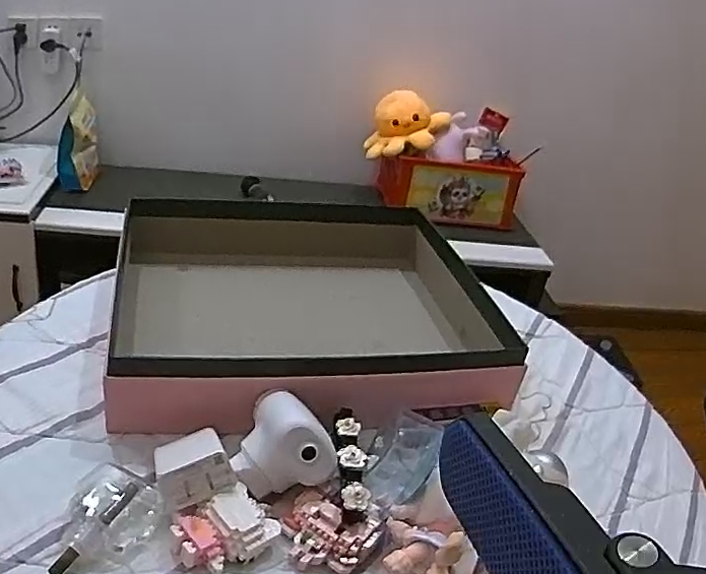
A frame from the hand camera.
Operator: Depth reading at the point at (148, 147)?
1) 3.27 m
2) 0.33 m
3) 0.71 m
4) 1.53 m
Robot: 4) 1.53 m
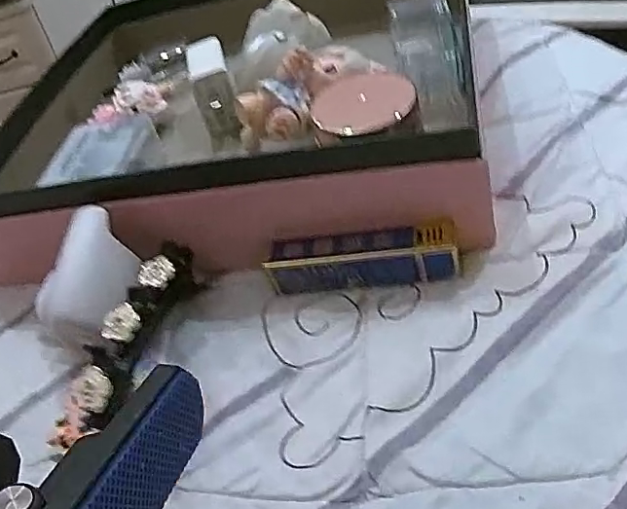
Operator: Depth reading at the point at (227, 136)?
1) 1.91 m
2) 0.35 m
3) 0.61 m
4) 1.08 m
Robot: 2) 0.35 m
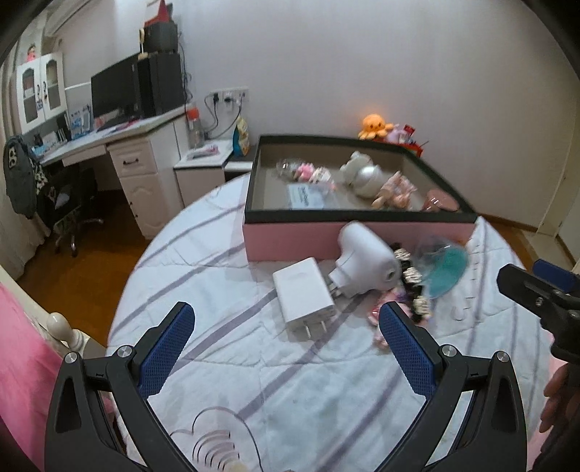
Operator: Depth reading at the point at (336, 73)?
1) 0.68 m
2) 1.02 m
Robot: 2) 1.02 m
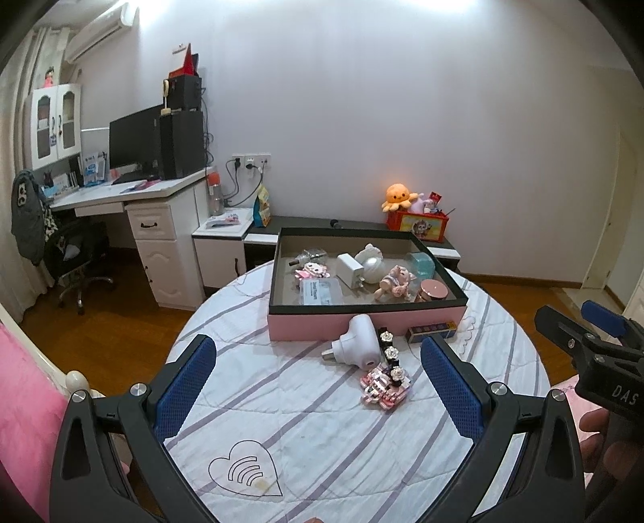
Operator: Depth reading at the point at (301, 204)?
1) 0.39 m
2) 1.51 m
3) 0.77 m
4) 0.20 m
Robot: 2) 1.51 m
